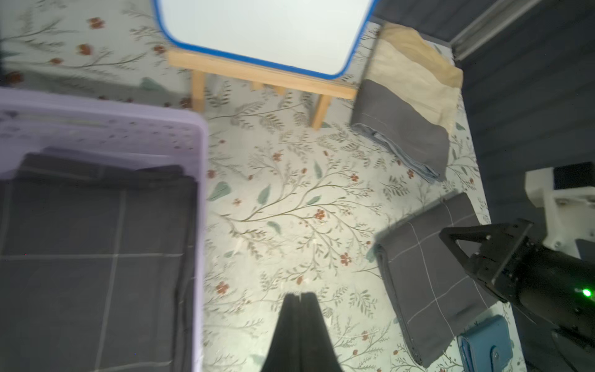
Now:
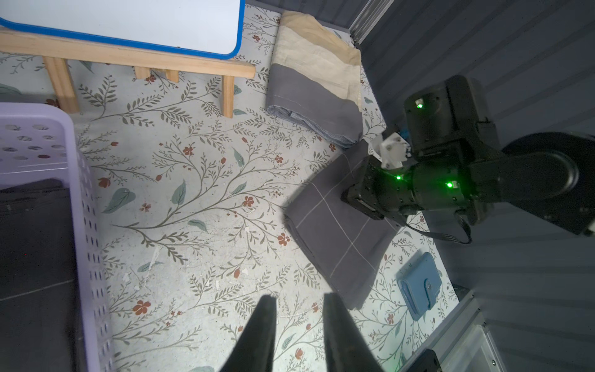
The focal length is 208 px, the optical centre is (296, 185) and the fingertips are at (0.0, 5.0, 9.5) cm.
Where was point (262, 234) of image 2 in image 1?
[327, 249]
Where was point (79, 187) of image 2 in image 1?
[205, 184]
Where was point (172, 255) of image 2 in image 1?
[250, 249]
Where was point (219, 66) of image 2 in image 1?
[324, 86]
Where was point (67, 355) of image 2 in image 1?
[172, 312]
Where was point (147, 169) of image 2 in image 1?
[243, 168]
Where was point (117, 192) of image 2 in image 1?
[219, 184]
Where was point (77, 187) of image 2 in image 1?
[203, 182]
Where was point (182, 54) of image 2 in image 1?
[296, 73]
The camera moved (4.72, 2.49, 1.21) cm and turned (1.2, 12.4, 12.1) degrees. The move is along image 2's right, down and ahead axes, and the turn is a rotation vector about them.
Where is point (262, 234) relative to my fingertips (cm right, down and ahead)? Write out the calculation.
Match in image 1: (327, 249)
Lens distortion: small
Corrected for the turn = (327, 249) rotated by (-1.2, -12.4, -12.1) degrees = (295, 250)
Disparity in x = 295 − 262 = 33 px
Pixels from centre = 295 − 296 = -1 px
Depth = (focal length × move right − pixels from centre × move ahead) / disparity = (208 × 4.72 − (-1) × 1.21) / 33 = (981.76 − (-1.21)) / 33 = 982.97 / 33 = 29.8 cm
Right of the camera ≈ -4.8 cm
Down from the camera ≈ 6.6 cm
From the fingertips = (right, down, depth) − fingertips = (-4.8, 6.6, 29.8) − (0.0, 5.0, 9.5) = (-4.8, 1.6, 20.3) cm
Between the fingers? no
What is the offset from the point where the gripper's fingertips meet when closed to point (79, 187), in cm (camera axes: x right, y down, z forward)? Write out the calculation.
Match in image 1: (205, 184)
Lens distortion: small
Corrected for the turn = (205, 184) rotated by (-1.2, -12.4, -12.1) degrees = (148, 215)
Disparity in x = 148 − 79 = 69 px
Pixels from centre = 148 − 296 = -148 px
Depth = (focal length × move right − pixels from centre × move ahead) / disparity = (208 × 4.72 − (-148) × 1.21) / 69 = (981.76 − (-179.08)) / 69 = 1160.84 / 69 = 16.8 cm
Right of the camera = (x − centre x) × depth / focal length = (79 − 296) × 16.8 / 208 = -17.5 cm
Down from the camera = (y − centre y) × depth / focal length = (187 − 185) × 16.8 / 208 = 0.2 cm
From the fingertips = (right, down, depth) − fingertips = (-17.5, 0.2, 16.8) − (0.0, 5.0, 9.5) = (-17.5, -4.8, 7.3) cm
Between the fingers? no
